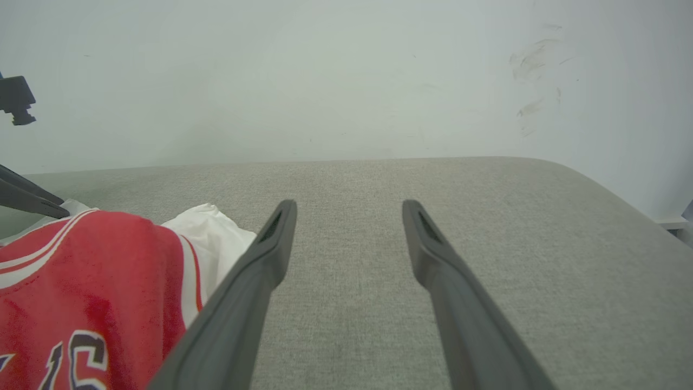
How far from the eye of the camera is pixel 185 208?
278mm

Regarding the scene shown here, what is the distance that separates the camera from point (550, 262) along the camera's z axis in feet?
0.67

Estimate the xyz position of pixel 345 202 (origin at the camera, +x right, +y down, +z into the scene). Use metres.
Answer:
(0.000, 0.011, 0.277)

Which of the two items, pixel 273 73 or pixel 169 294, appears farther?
pixel 273 73

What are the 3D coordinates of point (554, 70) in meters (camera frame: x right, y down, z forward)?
(0.392, -0.229, 0.477)

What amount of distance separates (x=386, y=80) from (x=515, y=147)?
31.4 centimetres

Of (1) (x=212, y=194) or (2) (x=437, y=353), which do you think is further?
(1) (x=212, y=194)

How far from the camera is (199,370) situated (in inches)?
2.05

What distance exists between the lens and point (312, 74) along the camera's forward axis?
0.49 meters

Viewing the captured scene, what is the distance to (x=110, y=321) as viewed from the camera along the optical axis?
129 millimetres

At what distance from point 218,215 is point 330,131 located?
342 millimetres

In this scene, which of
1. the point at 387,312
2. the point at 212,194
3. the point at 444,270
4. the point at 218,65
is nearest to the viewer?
the point at 444,270

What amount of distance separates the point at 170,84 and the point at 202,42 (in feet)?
0.36

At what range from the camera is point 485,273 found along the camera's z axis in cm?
19.6

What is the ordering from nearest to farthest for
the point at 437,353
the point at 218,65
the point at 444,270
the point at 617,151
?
the point at 444,270, the point at 437,353, the point at 218,65, the point at 617,151

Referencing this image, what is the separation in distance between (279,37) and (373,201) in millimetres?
364

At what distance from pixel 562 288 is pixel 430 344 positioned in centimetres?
11.2

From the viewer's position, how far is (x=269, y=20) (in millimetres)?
445

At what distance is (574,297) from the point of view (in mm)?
177

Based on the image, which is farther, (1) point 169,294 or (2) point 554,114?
(2) point 554,114

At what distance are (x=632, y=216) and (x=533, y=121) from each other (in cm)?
32.5

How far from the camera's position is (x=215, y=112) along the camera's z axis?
0.53 meters

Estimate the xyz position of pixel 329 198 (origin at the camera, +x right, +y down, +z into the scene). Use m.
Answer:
(-0.016, 0.006, 0.286)
